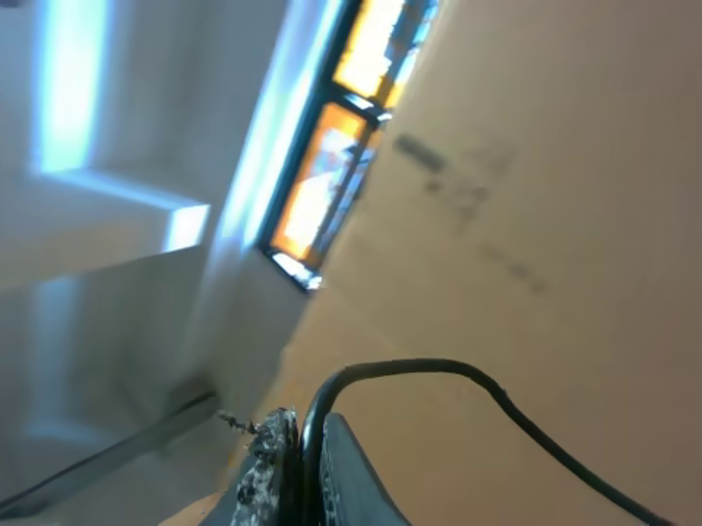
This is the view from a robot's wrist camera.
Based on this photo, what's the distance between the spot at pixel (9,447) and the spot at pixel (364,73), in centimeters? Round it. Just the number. 411
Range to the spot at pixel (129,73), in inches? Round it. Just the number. 101
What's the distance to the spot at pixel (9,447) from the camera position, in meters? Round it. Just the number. 3.77
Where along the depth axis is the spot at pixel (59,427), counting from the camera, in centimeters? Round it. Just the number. 410
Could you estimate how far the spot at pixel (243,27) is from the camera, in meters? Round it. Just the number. 2.60
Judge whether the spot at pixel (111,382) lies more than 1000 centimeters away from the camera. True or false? false
